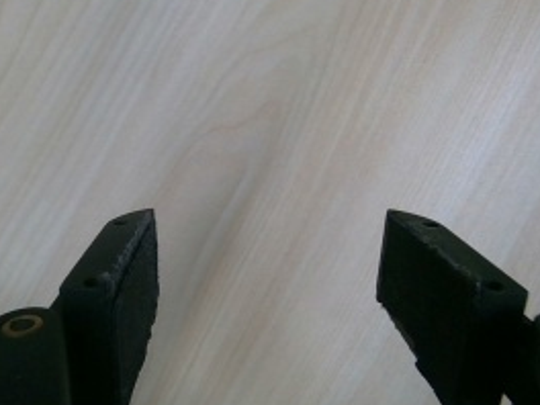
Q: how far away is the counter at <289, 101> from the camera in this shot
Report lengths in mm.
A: Looks like 205mm.
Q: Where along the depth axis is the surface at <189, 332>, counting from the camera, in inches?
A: 7.9in, roughly.
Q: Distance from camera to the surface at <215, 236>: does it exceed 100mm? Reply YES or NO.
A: YES
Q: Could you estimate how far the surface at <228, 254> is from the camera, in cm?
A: 20.2cm, roughly.
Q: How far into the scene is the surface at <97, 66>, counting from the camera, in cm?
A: It's 20.0cm away.
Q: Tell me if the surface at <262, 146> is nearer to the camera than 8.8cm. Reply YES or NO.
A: NO
